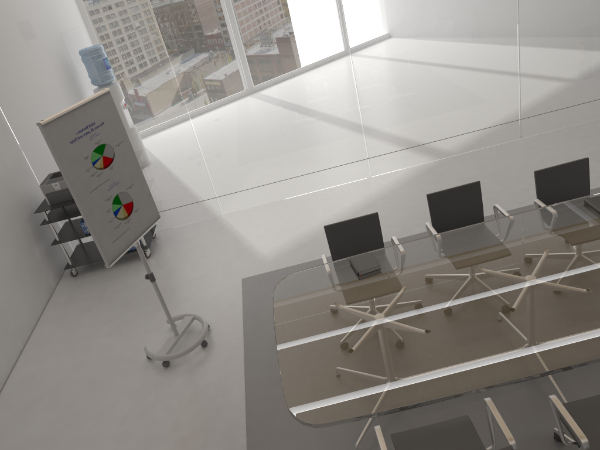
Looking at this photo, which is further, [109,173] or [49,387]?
[49,387]

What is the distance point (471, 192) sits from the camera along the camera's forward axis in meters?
3.99

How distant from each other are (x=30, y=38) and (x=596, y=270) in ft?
17.6

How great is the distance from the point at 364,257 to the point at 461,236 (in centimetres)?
67

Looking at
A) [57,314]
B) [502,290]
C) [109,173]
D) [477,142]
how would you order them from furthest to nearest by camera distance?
1. [477,142]
2. [57,314]
3. [109,173]
4. [502,290]

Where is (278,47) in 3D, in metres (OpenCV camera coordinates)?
(-0.23, -1.88, 5.52)

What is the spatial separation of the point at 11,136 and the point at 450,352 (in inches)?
202

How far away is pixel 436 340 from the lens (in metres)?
2.74

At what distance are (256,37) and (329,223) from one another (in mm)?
2103

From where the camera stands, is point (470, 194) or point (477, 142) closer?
point (470, 194)

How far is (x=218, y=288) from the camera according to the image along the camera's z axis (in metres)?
4.96

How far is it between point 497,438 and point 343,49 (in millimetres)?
4133

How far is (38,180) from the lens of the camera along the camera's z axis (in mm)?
5885

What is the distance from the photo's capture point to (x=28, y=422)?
13.0ft

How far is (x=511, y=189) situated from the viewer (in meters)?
5.34

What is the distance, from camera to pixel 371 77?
578 cm

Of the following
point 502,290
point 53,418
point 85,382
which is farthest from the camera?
point 85,382

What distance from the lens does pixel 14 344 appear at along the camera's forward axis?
4705mm

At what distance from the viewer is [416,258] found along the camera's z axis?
342cm

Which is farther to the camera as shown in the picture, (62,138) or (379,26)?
(379,26)

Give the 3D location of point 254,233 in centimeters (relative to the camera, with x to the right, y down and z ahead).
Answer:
(-50, 9, 576)

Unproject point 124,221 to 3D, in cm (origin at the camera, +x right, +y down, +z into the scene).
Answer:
(-127, -2, 375)

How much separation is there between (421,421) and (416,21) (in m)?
4.16
